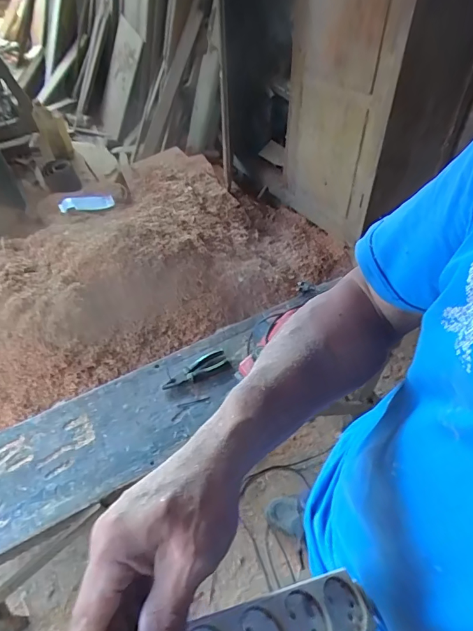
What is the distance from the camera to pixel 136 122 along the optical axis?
2387 millimetres

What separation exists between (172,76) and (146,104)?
0.305 meters

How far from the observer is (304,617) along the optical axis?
0.292 metres

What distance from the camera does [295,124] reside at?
1.645 metres

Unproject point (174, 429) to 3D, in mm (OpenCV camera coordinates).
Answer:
(-141, 261, 970)

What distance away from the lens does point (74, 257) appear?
4.817ft

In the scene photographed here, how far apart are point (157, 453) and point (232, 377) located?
0.258 metres

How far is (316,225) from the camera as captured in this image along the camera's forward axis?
191.1cm

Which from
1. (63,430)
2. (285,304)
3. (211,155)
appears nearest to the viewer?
(63,430)

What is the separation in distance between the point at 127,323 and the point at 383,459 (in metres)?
1.189

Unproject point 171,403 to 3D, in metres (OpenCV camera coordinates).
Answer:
(-0.157, 0.210, 1.016)

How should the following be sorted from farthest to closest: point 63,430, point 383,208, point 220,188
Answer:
point 220,188, point 383,208, point 63,430

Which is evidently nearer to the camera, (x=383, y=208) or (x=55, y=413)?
(x=55, y=413)

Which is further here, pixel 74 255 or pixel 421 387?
pixel 74 255

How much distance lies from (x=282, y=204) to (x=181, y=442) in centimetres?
141.2

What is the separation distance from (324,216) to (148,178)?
0.844 m

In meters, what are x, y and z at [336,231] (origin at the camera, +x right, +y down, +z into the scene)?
(0.430, -0.362, 1.826)

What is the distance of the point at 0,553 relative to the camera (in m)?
0.821

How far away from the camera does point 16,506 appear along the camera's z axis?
0.880 m

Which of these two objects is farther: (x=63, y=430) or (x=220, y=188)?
(x=220, y=188)

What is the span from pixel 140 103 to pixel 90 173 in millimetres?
468

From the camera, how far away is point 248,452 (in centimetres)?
28.5

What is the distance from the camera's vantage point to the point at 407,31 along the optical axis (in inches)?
46.19
